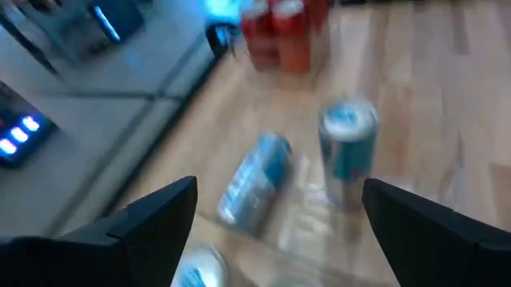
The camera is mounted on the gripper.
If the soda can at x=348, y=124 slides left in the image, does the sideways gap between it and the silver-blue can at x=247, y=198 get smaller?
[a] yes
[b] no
a
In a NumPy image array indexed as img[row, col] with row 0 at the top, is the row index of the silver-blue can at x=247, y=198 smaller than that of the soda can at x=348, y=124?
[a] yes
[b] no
b
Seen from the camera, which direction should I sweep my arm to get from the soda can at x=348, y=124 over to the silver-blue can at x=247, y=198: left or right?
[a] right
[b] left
b
